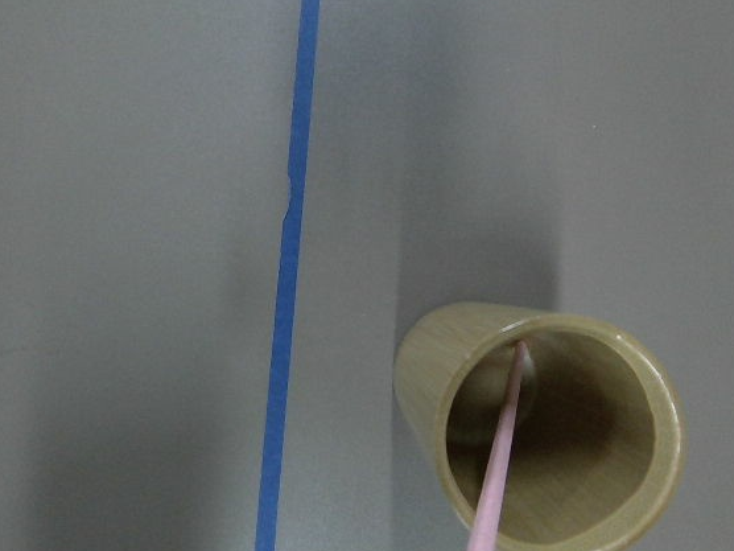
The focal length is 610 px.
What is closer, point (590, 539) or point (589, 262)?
point (590, 539)

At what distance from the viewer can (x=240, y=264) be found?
0.320m

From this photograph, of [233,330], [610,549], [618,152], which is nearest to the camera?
[610,549]

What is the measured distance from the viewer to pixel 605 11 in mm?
343

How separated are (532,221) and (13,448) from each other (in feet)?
0.964

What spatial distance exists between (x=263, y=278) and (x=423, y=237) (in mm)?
88

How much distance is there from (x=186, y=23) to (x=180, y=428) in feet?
0.706

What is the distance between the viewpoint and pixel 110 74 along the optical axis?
32.0 cm

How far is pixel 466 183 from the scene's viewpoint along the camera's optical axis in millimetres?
331

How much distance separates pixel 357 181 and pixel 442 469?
17.3 cm

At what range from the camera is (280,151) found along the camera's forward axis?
12.78 inches

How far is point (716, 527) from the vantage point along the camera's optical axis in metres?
0.331

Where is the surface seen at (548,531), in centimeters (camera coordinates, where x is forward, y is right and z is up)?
(20.9, 6.1, -8.6)

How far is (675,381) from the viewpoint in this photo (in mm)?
334

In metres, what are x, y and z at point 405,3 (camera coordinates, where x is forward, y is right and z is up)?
(0.334, 0.021, 0.150)

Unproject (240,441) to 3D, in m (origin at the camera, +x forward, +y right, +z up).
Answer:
(0.315, -0.065, -0.086)

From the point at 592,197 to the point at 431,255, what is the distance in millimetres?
95

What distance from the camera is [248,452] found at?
0.315 m

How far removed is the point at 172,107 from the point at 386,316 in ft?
0.522

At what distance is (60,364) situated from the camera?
0.310 metres

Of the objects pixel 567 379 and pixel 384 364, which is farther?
pixel 384 364

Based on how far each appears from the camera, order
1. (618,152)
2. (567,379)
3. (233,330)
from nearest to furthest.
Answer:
(567,379) → (233,330) → (618,152)

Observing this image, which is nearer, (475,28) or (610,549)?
(610,549)
